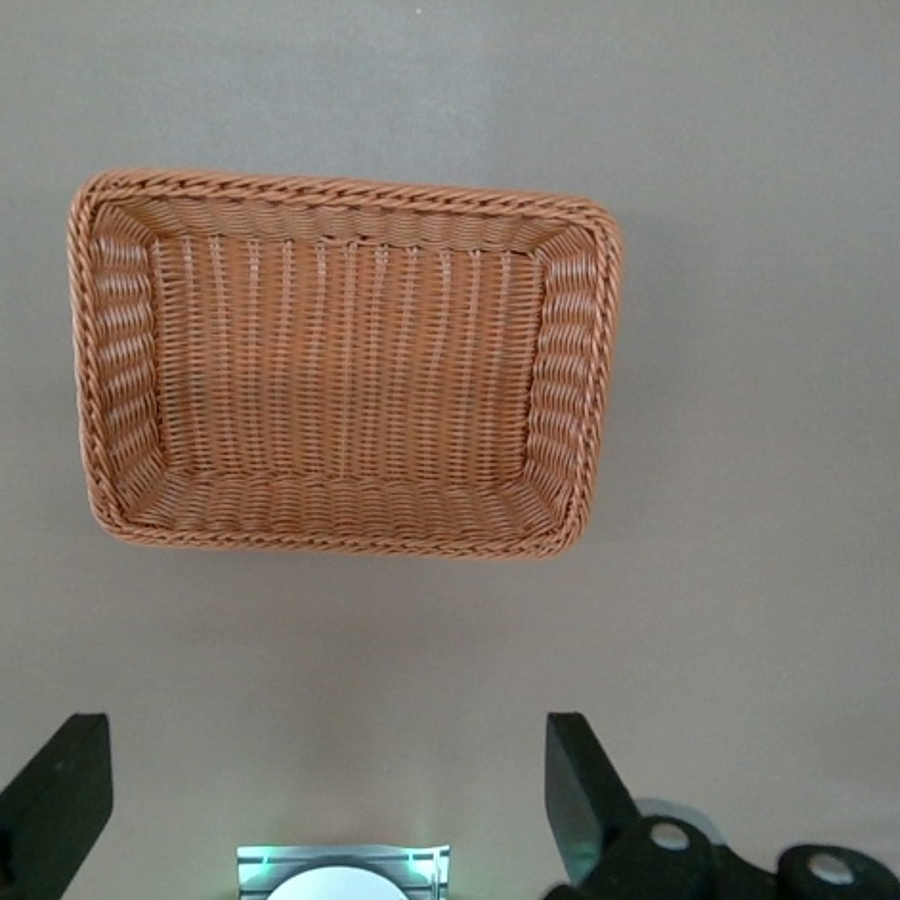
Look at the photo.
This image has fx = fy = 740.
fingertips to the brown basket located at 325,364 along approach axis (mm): 379
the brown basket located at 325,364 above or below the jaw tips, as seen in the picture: above
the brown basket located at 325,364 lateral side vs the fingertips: left
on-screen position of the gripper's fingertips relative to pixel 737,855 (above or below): above
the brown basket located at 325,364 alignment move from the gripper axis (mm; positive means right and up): [-27, 91]
